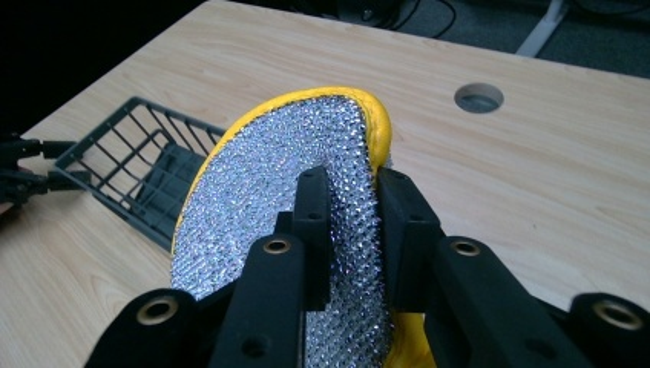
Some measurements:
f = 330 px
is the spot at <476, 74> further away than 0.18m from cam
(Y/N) Y.
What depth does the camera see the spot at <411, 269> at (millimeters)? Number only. 76
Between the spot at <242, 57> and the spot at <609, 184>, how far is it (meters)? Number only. 0.462
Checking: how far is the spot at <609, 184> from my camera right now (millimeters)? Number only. 281
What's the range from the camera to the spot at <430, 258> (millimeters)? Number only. 74
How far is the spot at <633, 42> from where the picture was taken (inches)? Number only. 50.4
